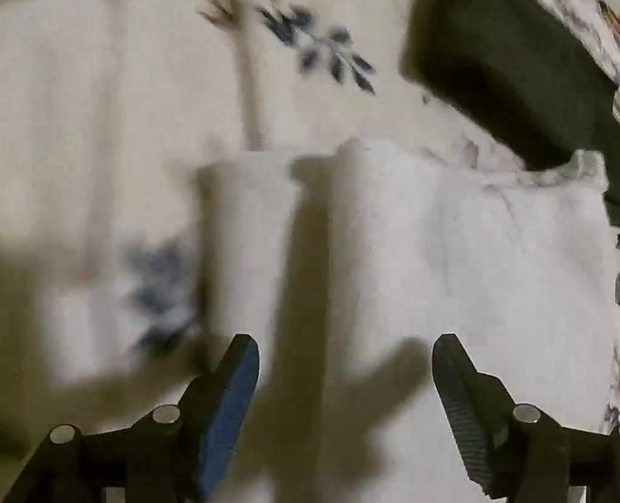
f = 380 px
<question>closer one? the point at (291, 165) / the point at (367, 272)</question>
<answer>The point at (367, 272).</answer>
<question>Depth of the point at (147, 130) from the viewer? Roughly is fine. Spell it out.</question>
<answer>Six inches.</answer>
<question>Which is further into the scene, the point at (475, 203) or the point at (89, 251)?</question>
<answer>The point at (475, 203).</answer>
